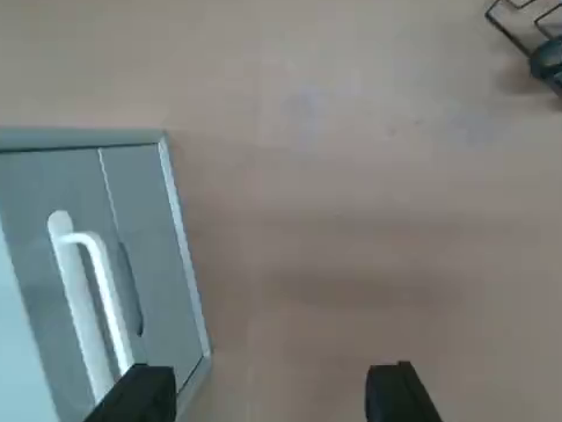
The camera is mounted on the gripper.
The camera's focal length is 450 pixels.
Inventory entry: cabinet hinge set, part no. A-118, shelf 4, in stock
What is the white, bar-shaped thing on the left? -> It is a handle.
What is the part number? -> The part number is A-118.
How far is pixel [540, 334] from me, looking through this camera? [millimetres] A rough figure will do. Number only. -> 599
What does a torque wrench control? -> How tightly a fastener is turned
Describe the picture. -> A grey box-like unit with a white handle sits on a beige surface, with part of a black wire object in the top right corner and two dark gripper fingers at the bottom.
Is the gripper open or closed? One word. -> Open
